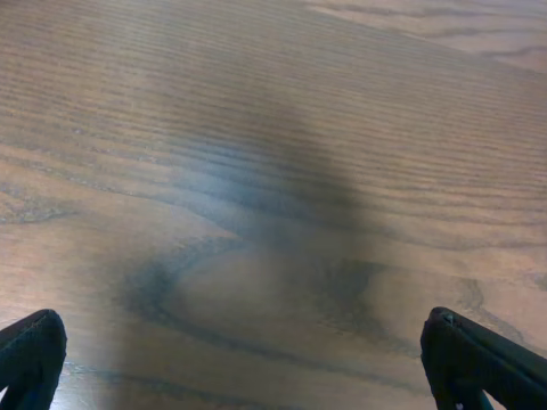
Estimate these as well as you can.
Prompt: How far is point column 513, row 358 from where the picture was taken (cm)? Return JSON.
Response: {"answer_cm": 7}

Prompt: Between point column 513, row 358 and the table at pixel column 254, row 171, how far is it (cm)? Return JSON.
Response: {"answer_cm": 15}

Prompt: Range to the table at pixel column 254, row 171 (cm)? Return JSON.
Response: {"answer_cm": 20}

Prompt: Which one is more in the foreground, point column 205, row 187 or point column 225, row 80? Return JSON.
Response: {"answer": "point column 205, row 187"}

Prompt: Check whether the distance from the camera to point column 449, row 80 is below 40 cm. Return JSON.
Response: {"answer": true}

